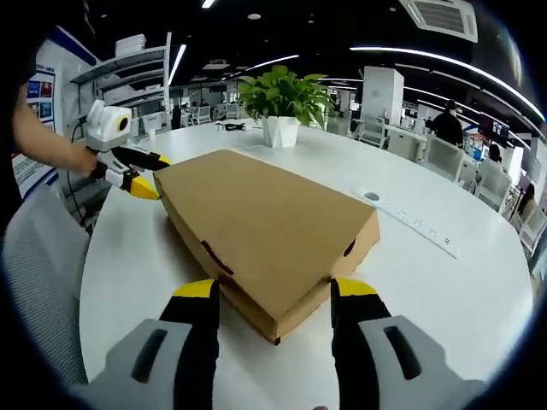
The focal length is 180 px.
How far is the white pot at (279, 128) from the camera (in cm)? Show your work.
Real size ≈ 13.3 cm
Opposite edges: (263, 131), (297, 131)
Size in the image = 297 - 263 = 34 px
Depth = focal length · real size / size in the image = 180 · 13.3 / 34 = 70.4 cm
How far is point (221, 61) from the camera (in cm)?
469.5
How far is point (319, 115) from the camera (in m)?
0.633
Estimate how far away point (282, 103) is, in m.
0.580
